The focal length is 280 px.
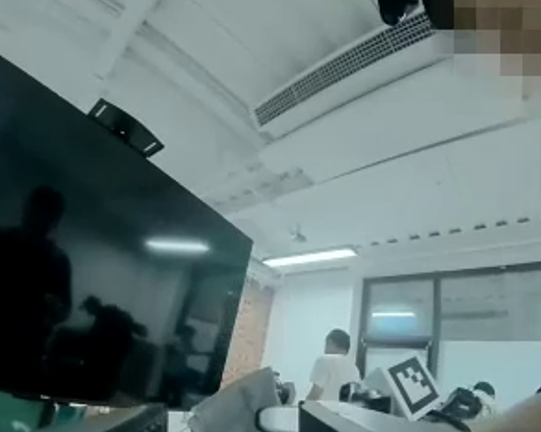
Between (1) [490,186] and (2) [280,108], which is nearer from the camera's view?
(2) [280,108]

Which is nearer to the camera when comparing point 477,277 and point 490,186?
point 490,186

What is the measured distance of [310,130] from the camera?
1852 mm

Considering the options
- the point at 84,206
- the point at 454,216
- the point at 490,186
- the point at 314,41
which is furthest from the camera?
the point at 454,216

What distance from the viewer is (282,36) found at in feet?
5.339

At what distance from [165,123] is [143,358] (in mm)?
2195

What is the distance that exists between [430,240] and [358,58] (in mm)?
2682

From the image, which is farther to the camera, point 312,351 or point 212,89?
point 312,351

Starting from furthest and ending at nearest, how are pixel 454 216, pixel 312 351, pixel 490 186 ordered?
pixel 312 351 > pixel 454 216 > pixel 490 186

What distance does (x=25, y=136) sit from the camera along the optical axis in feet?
1.691

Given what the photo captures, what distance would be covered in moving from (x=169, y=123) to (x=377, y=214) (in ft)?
7.486

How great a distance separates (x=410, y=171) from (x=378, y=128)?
87.0 cm

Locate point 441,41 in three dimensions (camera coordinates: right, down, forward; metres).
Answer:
(0.837, -0.874, 1.216)

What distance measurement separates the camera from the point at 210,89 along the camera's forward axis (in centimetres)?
200.5

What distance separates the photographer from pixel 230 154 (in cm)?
267.4

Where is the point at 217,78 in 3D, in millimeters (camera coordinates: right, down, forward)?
(-359, -999, 1959)

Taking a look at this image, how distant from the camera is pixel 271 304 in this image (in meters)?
4.402

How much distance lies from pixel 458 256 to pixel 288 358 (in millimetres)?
2706

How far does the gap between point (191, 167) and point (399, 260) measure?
2.845m

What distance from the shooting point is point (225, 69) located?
1.885m

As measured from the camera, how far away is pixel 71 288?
0.552 m

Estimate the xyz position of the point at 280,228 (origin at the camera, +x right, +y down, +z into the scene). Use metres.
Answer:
(0.132, 0.161, 3.579)

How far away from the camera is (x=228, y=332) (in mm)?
992
